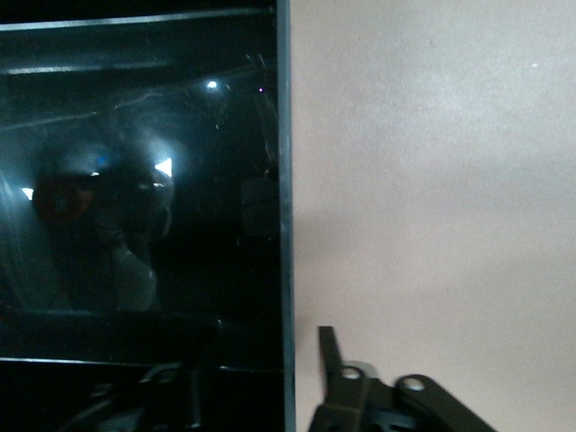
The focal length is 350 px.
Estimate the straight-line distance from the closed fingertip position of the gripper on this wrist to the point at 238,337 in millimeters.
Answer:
57

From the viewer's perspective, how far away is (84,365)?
0.738 feet

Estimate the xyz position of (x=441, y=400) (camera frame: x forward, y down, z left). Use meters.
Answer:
(0.099, 0.053, -0.043)

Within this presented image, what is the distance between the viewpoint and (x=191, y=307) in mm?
215

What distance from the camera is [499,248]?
199 mm

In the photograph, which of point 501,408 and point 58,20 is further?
point 501,408

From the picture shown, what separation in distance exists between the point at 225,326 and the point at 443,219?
145 millimetres

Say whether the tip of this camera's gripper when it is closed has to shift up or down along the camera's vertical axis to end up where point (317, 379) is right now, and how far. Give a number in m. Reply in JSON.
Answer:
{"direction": "down", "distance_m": 0.043}

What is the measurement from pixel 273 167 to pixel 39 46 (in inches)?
5.75

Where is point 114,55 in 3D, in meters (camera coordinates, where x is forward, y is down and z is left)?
(0.191, -0.090, 0.097)

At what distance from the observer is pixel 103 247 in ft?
0.705

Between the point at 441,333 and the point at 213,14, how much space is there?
222 mm

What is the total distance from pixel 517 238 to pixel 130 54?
0.240 meters

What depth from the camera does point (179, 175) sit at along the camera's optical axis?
7.92 inches

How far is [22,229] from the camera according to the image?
0.707 ft

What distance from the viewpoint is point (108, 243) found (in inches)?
8.43

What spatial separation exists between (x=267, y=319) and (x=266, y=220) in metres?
0.062

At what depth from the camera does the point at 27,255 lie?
0.718ft

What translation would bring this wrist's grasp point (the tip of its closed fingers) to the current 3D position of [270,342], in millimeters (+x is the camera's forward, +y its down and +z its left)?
(49, 17, 1)

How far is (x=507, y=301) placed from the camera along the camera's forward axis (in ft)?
0.665

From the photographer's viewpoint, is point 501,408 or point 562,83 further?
point 501,408

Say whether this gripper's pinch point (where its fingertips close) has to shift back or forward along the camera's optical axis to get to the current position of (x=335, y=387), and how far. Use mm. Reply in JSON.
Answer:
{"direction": "back", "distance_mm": 55}

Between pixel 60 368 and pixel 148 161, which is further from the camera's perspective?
pixel 60 368

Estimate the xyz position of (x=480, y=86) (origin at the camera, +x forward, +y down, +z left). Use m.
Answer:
(0.189, -0.071, -0.104)

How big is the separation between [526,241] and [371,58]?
136mm
